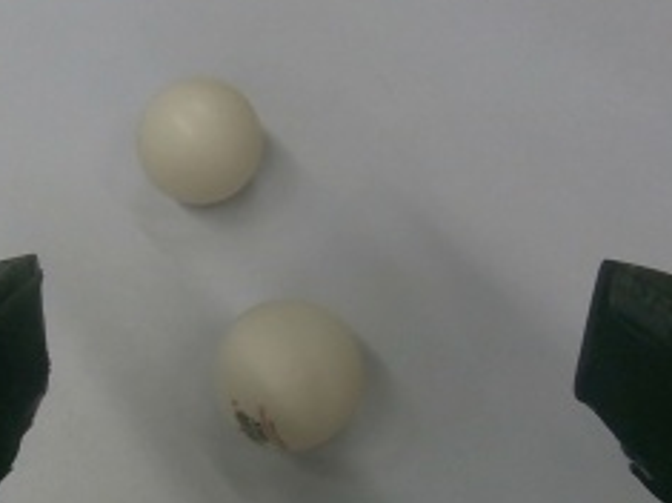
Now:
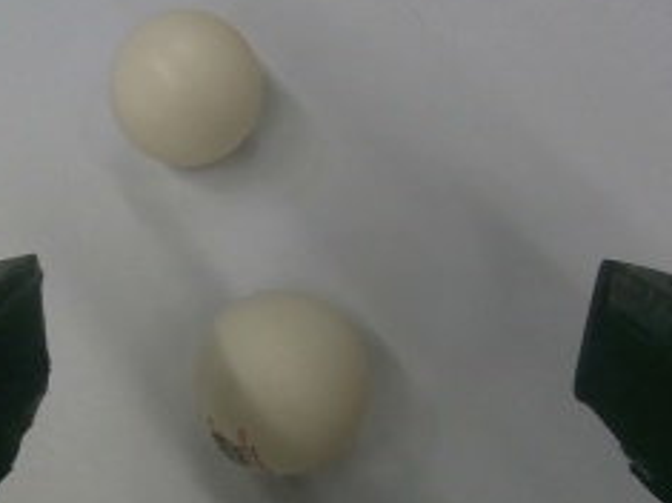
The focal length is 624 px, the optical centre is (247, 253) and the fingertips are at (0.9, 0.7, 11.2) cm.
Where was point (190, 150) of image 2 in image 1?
[202, 189]
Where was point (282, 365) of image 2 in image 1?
[293, 354]
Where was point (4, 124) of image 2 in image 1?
[34, 171]
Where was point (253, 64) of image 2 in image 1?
[255, 123]
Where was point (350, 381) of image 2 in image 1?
[348, 368]
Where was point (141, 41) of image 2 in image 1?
[165, 102]
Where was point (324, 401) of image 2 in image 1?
[328, 383]
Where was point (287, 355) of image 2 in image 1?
[296, 347]
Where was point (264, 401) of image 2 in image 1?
[278, 385]
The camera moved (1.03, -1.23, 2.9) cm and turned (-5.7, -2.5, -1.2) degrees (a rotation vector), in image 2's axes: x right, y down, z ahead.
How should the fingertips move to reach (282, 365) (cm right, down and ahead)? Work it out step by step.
Same point in image 1: (293, 354)
Lens distortion: small
With the camera's turn undone = (293, 354) rotated by (5.7, 2.5, 1.2) degrees = (318, 293)
Disparity in y = 293 − 365 = -72 px
Pixels from centre = 293 − 253 = 40 px
Depth = (focal length × move down − pixels from centre × move ahead) / disparity = (624 × (-1.23) − 40 × 2.9) / (-72) = (-767.52 − 116) / (-72) = -883.52 / (-72) = 12.3 cm
Right of the camera = (x − centre x) × depth / focal length = (282 − 247) × 12.3 / 624 = 0.7 cm
Down from the camera = (y − centre y) × depth / focal length = (365 − 253) × 12.3 / 624 = 2.2 cm
From the fingertips = (right, down, depth) − fingertips = (0.7, 2.2, 12.3) − (0.9, 0.7, 11.2) = (-0.2, 1.5, 1.1) cm
Between the fingers? no
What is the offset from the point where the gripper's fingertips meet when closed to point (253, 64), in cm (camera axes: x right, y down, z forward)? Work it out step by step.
Same point in image 1: (255, 123)
Lens distortion: small
With the camera's turn undone = (255, 123) rotated by (5.7, 2.5, 1.2) degrees = (286, 57)
Disparity in x = 286 − 253 = 33 px
Pixels from centre = 286 − 247 = 39 px
Depth = (focal length × move right − pixels from centre × move ahead) / disparity = (624 × 1.03 − 39 × 2.9) / 33 = (642.72 − 113.1) / 33 = 529.62 / 33 = 16.0 cm
Right of the camera = (x − centre x) × depth / focal length = (253 − 247) × 16.0 / 624 = 0.2 cm
Down from the camera = (y − centre y) × depth / focal length = (64 − 253) × 16.0 / 624 = -4.8 cm
From the fingertips = (right, down, depth) − fingertips = (0.2, -4.8, 16.0) − (0.9, 0.7, 11.2) = (-0.7, -5.5, 4.8) cm
Between the fingers? no
